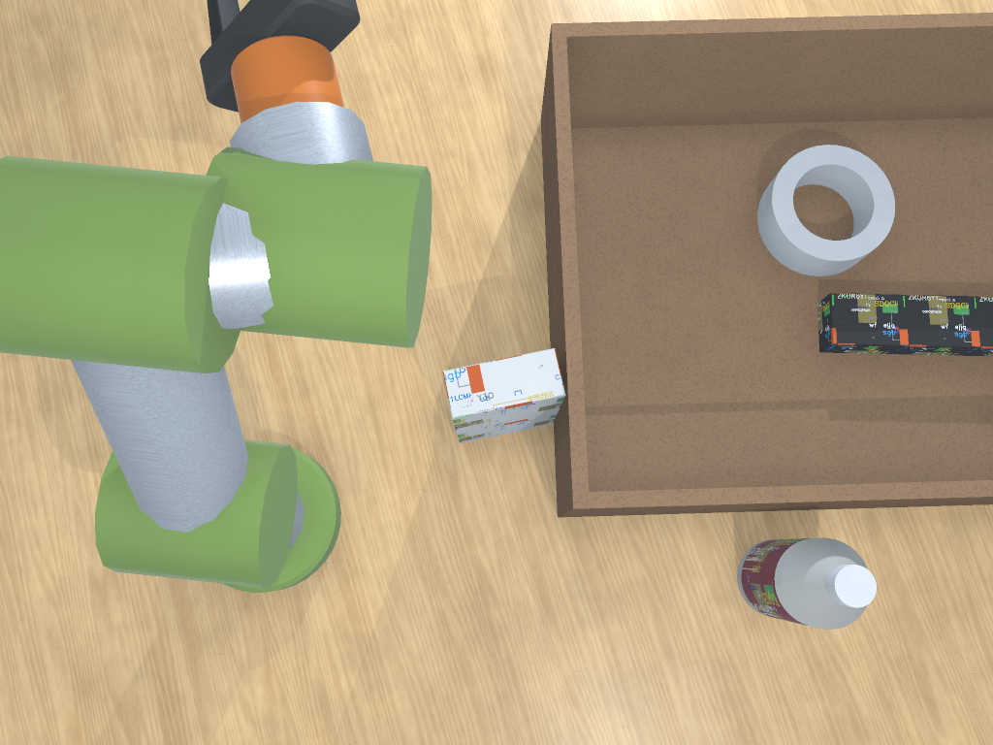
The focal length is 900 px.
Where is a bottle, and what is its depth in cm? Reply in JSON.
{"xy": [806, 581], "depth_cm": 68.1}
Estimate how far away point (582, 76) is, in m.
0.813
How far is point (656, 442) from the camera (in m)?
0.852
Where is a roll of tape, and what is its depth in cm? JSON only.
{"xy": [849, 184], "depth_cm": 87.6}
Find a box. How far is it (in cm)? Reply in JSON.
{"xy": [504, 395], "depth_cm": 69.6}
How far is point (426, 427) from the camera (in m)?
0.857
